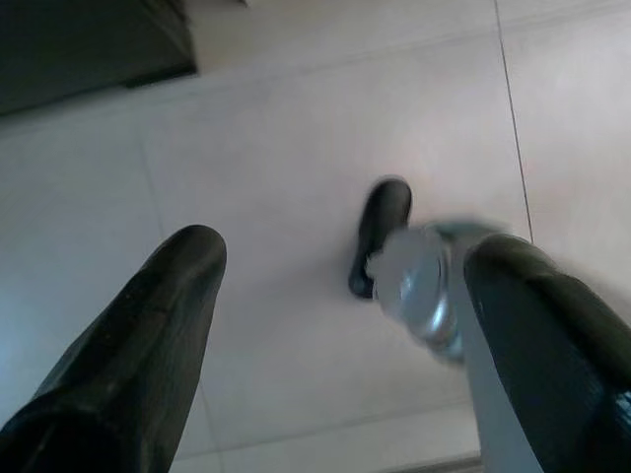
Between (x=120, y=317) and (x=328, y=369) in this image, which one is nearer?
(x=120, y=317)

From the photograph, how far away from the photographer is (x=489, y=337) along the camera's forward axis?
0.092 m

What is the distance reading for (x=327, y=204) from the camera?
1.979ft

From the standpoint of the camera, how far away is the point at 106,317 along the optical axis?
0.064 metres

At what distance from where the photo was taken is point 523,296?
0.076 m

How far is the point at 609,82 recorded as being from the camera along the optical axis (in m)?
0.588

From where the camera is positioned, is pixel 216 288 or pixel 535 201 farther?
pixel 535 201

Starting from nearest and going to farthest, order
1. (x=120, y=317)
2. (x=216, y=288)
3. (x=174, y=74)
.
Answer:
(x=120, y=317)
(x=216, y=288)
(x=174, y=74)

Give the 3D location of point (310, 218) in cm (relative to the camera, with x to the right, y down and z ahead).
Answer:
(-1.3, -2.6, 60.6)

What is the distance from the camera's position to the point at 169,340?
0.066m

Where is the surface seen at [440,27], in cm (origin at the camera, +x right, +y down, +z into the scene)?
(17.5, -30.0, 57.5)

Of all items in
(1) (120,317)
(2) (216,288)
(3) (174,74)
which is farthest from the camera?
(3) (174,74)

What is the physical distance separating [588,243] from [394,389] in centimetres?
37.6

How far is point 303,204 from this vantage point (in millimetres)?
603

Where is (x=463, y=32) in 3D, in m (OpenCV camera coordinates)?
(0.209, -0.294, 0.577)

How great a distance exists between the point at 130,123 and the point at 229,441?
0.532m

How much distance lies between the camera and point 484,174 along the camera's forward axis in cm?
60.1

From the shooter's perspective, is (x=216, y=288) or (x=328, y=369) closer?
(x=216, y=288)

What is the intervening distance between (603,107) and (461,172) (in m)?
0.229

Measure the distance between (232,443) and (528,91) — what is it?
0.727 meters

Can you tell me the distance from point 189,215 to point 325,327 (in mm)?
272

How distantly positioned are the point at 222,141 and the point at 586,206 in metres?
0.558

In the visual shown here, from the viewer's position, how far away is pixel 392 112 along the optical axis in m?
0.588
